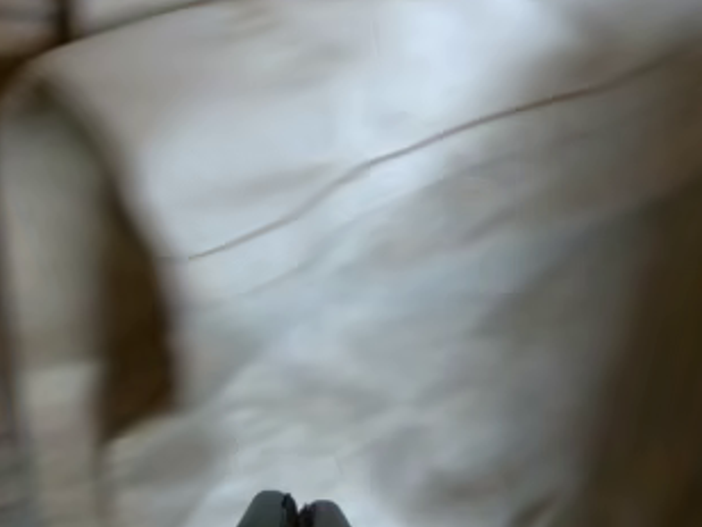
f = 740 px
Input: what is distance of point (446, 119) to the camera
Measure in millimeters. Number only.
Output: 141
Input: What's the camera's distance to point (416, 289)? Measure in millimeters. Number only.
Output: 147
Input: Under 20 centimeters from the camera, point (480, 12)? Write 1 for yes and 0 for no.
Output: 1
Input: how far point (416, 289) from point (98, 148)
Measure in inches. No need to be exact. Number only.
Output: 3
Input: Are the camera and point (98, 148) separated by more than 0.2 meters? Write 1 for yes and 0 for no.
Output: 0
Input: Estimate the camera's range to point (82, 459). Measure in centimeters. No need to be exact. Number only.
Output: 12
